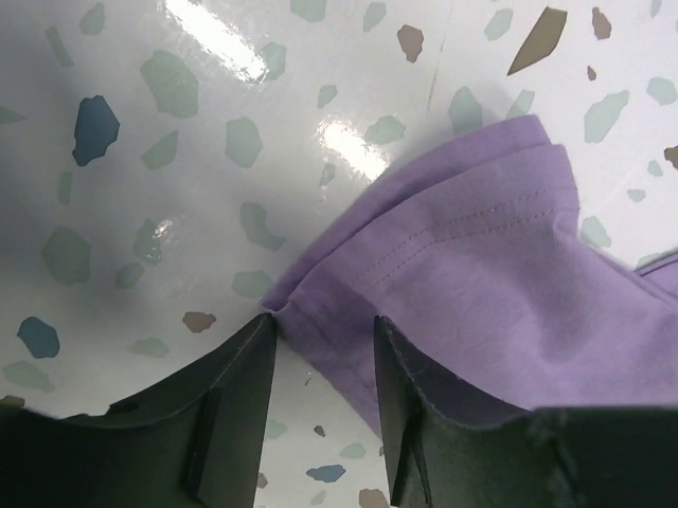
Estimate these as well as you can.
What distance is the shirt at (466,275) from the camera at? 150 millimetres
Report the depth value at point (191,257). 141 millimetres
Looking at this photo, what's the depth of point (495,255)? 148 millimetres
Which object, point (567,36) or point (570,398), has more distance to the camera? Point (570,398)
